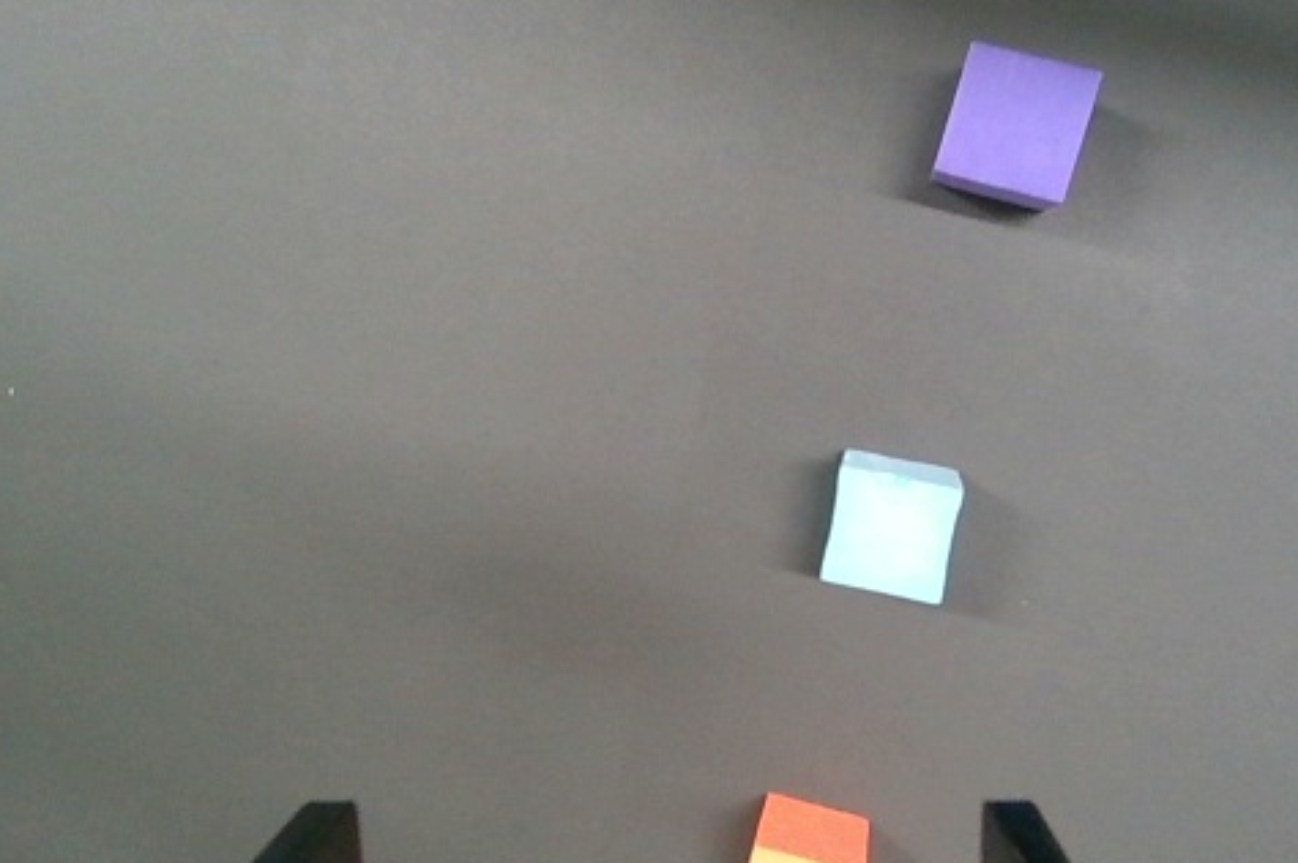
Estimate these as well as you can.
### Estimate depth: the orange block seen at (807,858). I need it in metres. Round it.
0.56 m

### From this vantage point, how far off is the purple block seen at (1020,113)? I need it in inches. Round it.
19 in

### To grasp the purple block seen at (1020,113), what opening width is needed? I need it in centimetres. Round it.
6 cm

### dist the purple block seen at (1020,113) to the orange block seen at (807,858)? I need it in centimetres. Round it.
39 cm

